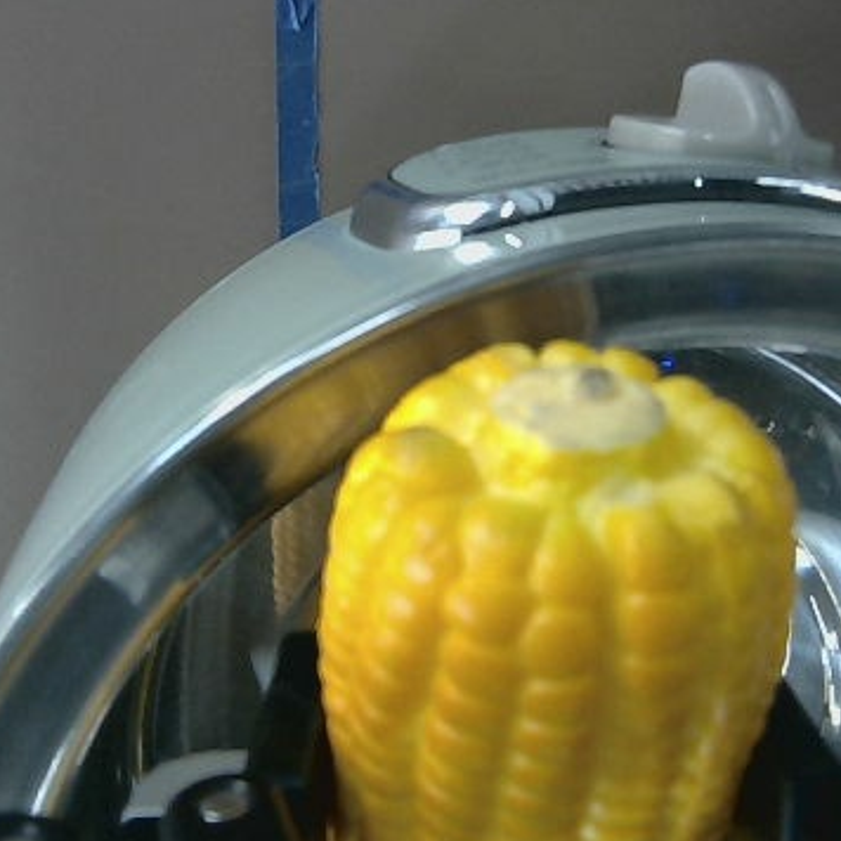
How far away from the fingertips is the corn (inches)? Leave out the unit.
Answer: 2.2
